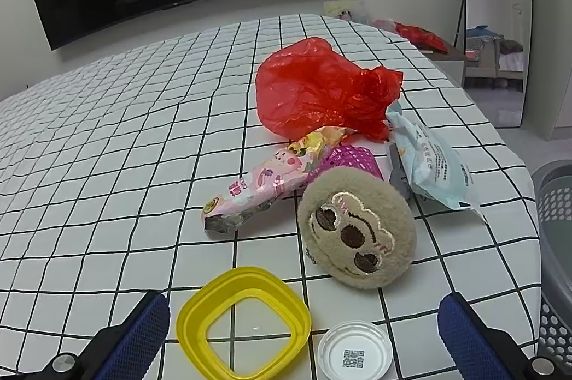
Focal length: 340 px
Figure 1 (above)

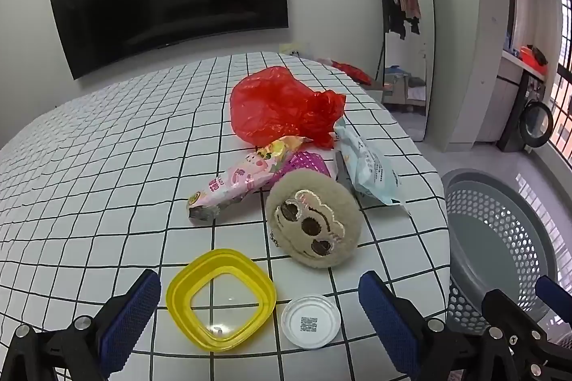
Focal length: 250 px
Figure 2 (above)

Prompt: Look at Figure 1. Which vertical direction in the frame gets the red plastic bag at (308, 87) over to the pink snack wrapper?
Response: down

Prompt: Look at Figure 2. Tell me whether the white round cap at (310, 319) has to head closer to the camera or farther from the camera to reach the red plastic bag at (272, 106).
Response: farther

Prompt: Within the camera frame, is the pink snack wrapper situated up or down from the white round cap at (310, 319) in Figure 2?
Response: up

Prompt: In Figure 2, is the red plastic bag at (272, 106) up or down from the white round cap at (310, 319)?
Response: up

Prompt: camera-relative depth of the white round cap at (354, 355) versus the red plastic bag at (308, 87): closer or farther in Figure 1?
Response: closer

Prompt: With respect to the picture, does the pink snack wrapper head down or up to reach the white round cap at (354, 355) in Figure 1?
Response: down

